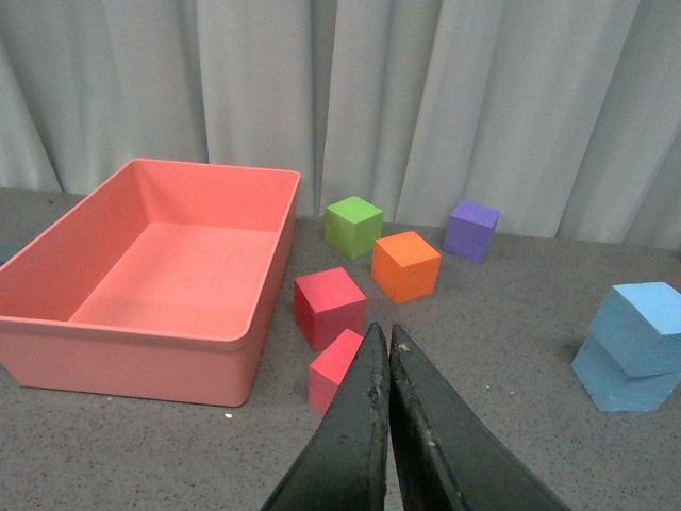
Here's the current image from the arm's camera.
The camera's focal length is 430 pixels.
The z-distance from the camera to the purple cube is 603mm.
The width of the purple cube is 64mm.
